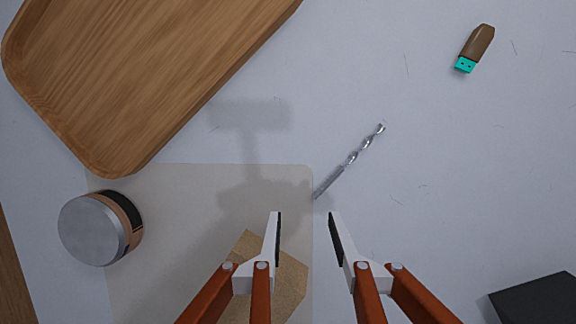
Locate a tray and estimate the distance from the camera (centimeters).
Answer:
[130,68], 24.3 centimeters

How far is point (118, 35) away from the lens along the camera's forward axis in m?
0.238

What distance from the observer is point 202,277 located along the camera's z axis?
28.4 centimetres

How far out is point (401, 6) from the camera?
0.652 feet

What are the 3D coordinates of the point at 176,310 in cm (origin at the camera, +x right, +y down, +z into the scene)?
(-14.5, 19.3, 30.0)

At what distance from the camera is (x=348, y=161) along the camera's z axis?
22.4 centimetres

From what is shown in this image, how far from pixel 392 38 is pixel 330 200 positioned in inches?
6.38

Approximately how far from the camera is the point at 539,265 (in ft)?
0.730

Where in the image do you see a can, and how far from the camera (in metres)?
(100,227), 0.249 metres

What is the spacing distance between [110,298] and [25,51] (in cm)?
31.9

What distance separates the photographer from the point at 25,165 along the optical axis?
29.3 cm

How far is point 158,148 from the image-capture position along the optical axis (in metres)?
0.251

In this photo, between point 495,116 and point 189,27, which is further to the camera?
point 189,27

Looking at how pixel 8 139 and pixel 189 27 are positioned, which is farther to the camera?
pixel 8 139

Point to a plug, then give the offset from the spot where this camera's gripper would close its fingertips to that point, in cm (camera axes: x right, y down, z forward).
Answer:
(474, 48), offset (14.3, -13.0, 4.0)

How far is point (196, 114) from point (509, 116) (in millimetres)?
296

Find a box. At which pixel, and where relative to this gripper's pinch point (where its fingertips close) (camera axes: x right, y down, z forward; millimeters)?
[283,286], offset (-15, 82, 69)

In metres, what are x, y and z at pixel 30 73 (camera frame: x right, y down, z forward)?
(-0.294, -0.101, 0.262)

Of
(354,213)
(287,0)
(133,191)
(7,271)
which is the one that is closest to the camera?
(287,0)

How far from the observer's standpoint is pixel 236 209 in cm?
25.9

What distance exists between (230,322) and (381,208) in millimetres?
194
